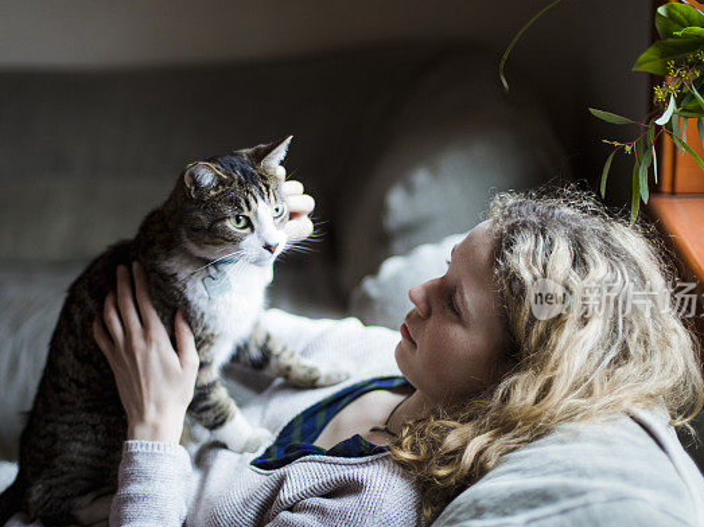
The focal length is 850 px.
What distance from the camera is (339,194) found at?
253cm

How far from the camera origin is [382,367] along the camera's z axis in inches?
55.6

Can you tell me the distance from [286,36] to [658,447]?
2.33 meters

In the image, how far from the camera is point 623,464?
789mm

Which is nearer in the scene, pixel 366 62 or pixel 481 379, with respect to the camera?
pixel 481 379

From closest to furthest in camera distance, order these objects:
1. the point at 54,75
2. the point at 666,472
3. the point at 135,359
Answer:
the point at 666,472 < the point at 135,359 < the point at 54,75

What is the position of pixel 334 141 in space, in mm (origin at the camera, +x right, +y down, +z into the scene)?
(-55, -372, 2630)

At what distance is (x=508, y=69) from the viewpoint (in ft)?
8.23

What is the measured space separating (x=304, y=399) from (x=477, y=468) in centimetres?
51

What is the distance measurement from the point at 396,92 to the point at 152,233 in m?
1.34

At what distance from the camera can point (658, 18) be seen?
130cm

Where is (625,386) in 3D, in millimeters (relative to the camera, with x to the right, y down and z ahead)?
(304, 138, 971)

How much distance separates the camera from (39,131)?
2.73 meters

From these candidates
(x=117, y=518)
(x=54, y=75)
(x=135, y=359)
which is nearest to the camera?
(x=117, y=518)

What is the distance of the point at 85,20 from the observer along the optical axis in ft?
9.58

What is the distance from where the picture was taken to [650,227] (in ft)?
4.66

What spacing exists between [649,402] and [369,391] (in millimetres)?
441

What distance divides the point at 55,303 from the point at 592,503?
187 centimetres

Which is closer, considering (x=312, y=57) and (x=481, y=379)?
(x=481, y=379)

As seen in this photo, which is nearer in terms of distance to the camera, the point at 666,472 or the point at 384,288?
the point at 666,472

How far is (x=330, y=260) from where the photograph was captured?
8.13ft

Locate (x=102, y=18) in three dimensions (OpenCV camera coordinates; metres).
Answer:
(-0.86, -0.84, 2.92)

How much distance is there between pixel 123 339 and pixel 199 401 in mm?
169
